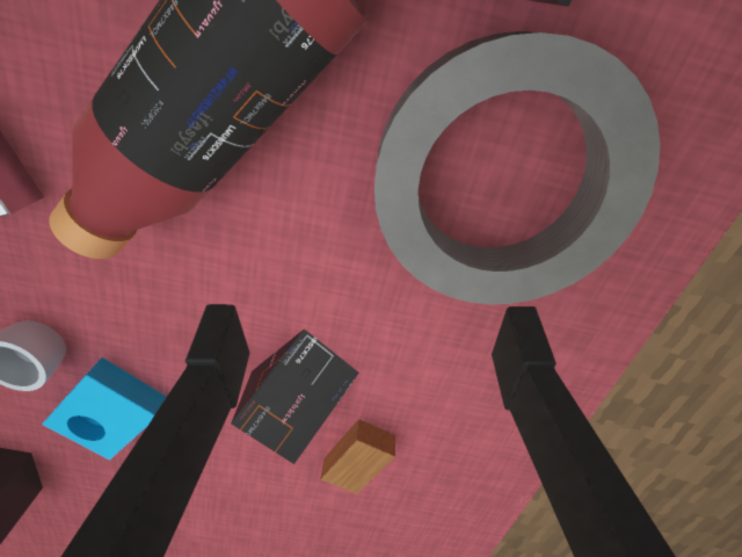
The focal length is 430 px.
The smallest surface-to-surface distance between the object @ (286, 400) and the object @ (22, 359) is 4.4 inches.
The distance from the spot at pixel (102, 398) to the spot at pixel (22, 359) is 2.1 inches.
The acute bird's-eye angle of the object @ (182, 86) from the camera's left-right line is 42°.
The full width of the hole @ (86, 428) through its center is 0.9 inches.
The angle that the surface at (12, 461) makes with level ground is 90°.
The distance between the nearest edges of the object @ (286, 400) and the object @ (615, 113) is 3.1 inches.
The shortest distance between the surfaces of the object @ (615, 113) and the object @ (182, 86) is 1.1 inches.
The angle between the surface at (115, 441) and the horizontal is 0°.
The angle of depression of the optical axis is 59°.
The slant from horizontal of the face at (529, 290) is 0°.
